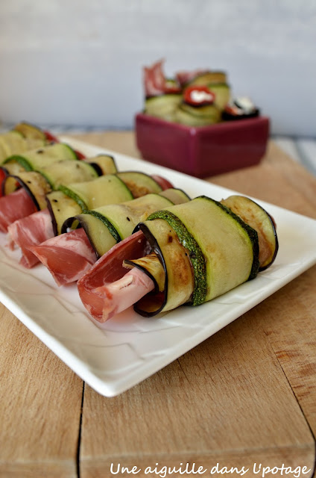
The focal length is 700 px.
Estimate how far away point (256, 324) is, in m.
0.33
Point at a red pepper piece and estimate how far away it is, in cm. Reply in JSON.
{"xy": [198, 95], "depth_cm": 52.4}
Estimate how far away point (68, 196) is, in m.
0.38
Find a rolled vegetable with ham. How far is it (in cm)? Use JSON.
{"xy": [180, 259], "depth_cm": 30.9}
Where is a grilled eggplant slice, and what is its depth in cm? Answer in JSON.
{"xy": [258, 225], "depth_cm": 34.0}
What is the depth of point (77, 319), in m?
0.31
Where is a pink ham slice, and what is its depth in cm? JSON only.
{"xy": [115, 280], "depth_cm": 32.0}
